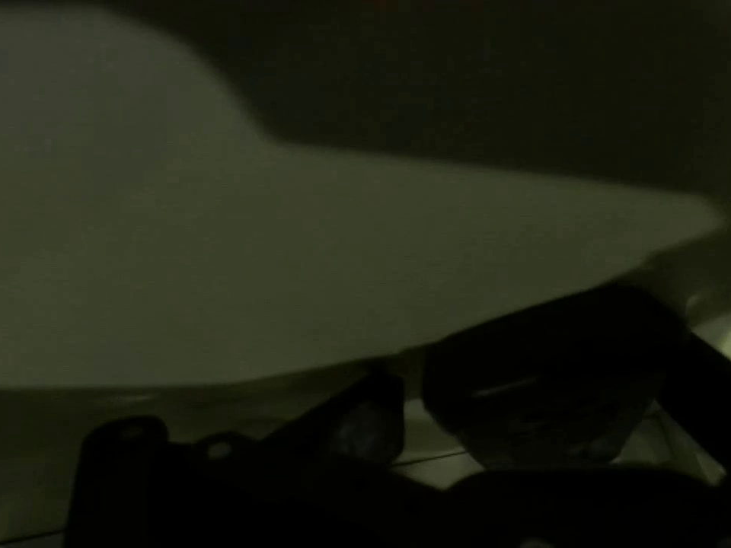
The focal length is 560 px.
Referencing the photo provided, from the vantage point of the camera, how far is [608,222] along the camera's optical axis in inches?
3.34

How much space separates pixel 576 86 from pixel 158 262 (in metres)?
0.053

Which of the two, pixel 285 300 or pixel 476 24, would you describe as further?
pixel 285 300

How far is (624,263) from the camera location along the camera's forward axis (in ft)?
0.327

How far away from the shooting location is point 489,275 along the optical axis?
0.304 ft

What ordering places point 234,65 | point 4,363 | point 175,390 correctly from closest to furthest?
point 234,65, point 4,363, point 175,390

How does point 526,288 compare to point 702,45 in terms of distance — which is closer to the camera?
point 702,45

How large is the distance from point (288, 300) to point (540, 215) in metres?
0.040

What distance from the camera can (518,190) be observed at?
0.239ft

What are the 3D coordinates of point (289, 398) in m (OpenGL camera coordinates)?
(-0.017, -0.028, -0.128)

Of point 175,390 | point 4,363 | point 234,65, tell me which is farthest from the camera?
point 175,390

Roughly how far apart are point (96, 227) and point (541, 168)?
2.07 inches

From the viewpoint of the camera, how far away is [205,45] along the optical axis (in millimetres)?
47

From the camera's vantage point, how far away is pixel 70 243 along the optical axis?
0.065m

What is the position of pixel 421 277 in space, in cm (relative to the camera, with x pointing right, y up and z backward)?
(0.9, -0.1, -8.9)

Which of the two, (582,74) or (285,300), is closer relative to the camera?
(582,74)

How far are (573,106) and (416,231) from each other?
26 millimetres

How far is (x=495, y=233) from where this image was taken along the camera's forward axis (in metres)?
0.081

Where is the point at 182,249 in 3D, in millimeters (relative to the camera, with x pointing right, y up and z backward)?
(-22, 3, -70)

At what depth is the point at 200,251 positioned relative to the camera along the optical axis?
71mm

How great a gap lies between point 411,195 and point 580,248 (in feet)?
0.122

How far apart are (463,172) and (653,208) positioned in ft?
0.120

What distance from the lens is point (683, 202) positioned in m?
0.084
